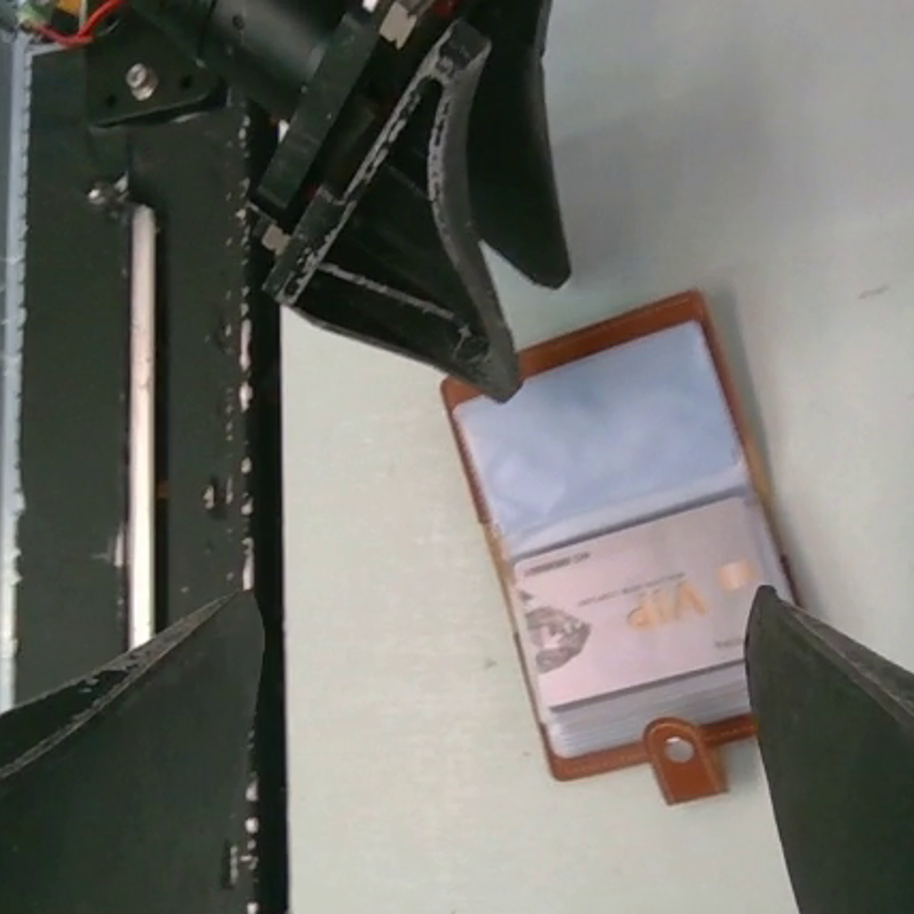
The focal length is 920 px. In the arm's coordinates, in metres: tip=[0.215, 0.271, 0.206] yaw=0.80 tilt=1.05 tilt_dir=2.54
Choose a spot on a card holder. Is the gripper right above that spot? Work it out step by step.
Card holder: at (611, 460)
Where the gripper would land: (643, 627)
Error right in the picture ~ -0.011 m
Error up in the picture ~ 0.062 m
Picture right, in the arm's axes = (cos(yaw), sin(yaw)) = (cos(0.80), sin(0.80)) = (0.697, 0.717)
Picture up, in the arm's axes = (-sin(yaw), cos(yaw)) = (-0.717, 0.697)
Move = error right * picture right + error up * picture up = -0.011 * (0.697, 0.717) + 0.062 * (-0.717, 0.697) = (-0.052, 0.035) m
Goal = tip + move = (0.215, 0.271) + (-0.052, 0.035) = (0.163, 0.306) m
Length of the move = sqrt((-0.052)**2 + 0.035**2) = 0.063 m
Lined up (within 0.02 m)? 0.063 >= 0.02, so no
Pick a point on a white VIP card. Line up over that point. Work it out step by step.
White VIP card: at (637, 596)
Where the gripper would land: (643, 627)
Error right in the picture ~ -0.003 m
Error up in the picture ~ 0.011 m
Picture right, in the arm's axes = (cos(yaw), sin(yaw)) = (cos(0.80), sin(0.80)) = (0.697, 0.717)
Picture up, in the arm's axes = (-sin(yaw), cos(yaw)) = (-0.717, 0.697)
Move = error right * picture right + error up * picture up = -0.003 * (0.697, 0.717) + 0.011 * (-0.717, 0.697) = (-0.010, 0.006) m
Goal = tip + move = (0.215, 0.271) + (-0.010, 0.006) = (0.205, 0.277) m
Length of the move = sqrt((-0.010)**2 + 0.006**2) = 0.012 m
Lined up before the move (within 0.02 m)? 0.012 < 0.02, so yes
